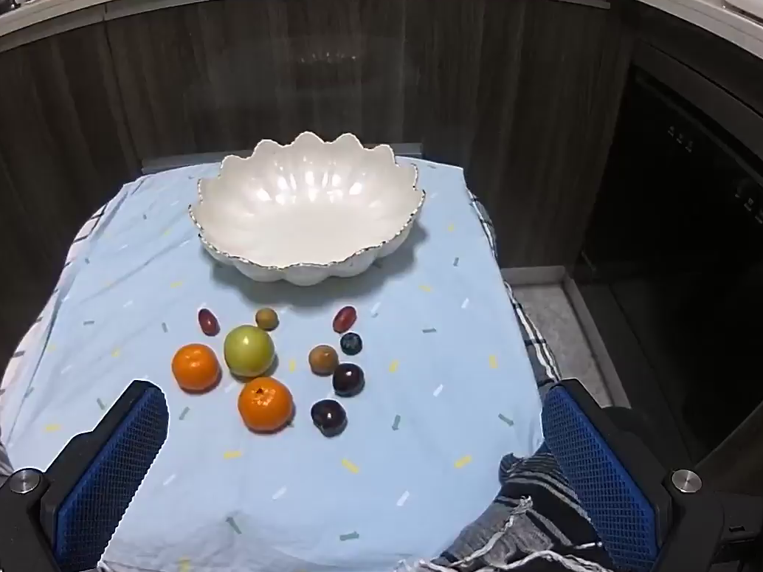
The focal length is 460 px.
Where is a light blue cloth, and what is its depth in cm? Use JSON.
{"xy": [407, 450], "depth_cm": 35.6}
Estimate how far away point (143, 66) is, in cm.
75.2
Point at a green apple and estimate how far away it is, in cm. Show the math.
Position in the image: (247, 350)
Opposite edges: (224, 360), (272, 342)
Size in the image = √((272 − 224)² + (360 − 342)²) = 51 px
True size ≈ 4.8 cm
Depth = focal length × true size ÷ size in the image = 460 × 4.8 ÷ 51 = 43.3 cm
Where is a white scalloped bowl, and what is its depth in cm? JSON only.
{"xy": [307, 217], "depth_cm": 61.6}
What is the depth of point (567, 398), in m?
0.09
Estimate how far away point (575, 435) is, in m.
0.09
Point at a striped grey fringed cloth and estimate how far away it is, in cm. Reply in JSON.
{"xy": [496, 560], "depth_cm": 21.8}
